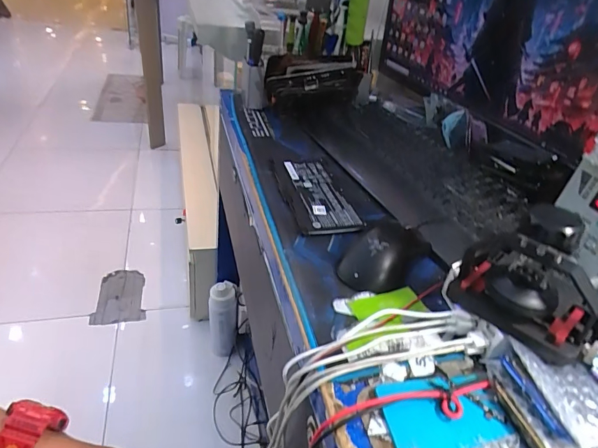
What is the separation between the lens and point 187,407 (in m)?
1.729

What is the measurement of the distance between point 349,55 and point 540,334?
0.676 meters

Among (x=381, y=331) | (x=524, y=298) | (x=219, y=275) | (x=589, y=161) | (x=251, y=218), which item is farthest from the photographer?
(x=219, y=275)

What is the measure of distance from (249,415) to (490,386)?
35.62 inches

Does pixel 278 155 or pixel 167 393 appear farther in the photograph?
pixel 167 393

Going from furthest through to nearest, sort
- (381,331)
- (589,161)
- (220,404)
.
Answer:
(220,404) > (589,161) > (381,331)

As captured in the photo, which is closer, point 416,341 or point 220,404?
point 416,341

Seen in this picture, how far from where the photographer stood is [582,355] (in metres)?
0.318

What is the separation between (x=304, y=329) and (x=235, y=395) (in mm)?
844

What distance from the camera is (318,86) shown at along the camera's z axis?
2.602 feet

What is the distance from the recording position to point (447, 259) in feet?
1.553

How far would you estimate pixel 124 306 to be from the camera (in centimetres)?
140.1

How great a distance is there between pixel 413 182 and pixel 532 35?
0.918 feet

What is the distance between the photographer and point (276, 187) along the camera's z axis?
601 millimetres

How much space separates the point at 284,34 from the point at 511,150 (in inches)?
20.64

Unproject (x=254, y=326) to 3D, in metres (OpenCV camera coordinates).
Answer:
(-0.122, 0.284, 1.120)

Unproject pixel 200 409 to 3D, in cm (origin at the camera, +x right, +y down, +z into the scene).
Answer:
(-41.6, 78.3, 170.8)

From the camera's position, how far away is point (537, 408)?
30.2 cm

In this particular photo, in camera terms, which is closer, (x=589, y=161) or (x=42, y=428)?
(x=42, y=428)

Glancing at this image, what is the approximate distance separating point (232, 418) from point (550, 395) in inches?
40.01

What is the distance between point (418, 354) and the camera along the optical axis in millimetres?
352

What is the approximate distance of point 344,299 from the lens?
408 millimetres

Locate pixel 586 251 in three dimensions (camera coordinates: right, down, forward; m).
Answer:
(0.304, 0.029, 0.430)
